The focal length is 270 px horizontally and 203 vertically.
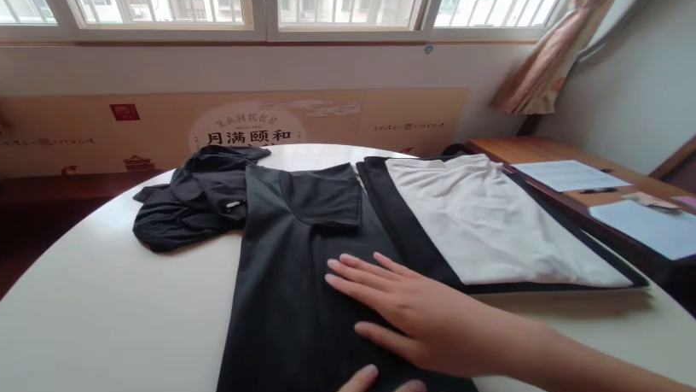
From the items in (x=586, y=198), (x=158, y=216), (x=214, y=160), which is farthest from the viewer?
(x=586, y=198)

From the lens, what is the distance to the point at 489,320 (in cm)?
28.5

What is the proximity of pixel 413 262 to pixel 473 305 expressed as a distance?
0.106m

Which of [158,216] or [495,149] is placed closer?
[158,216]

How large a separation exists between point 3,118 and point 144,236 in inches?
50.49

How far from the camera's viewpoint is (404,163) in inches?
22.69

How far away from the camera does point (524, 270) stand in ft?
1.263

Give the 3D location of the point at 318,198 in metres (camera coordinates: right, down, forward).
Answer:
(-0.054, 0.005, 0.497)

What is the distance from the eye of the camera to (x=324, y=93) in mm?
1236

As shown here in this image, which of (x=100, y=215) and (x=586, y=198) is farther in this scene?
(x=586, y=198)

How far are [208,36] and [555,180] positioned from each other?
5.060ft

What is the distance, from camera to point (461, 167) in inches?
22.54

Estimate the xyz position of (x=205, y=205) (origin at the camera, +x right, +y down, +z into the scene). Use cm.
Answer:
(-23.2, 2.4, 42.2)

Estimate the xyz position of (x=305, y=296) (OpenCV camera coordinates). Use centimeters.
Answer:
(-5.2, 14.9, 34.5)

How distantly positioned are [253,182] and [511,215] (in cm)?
41.9

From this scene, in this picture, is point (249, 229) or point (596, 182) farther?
point (596, 182)

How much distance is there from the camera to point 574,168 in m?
1.289

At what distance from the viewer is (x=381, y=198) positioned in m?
0.506

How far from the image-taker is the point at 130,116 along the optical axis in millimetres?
1016

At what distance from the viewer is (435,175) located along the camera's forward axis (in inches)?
21.74

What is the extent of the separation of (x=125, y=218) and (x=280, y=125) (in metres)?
1.017

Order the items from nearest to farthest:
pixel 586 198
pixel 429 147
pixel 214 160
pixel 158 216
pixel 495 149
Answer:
1. pixel 158 216
2. pixel 214 160
3. pixel 586 198
4. pixel 495 149
5. pixel 429 147

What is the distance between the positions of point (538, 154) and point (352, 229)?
1.310 m
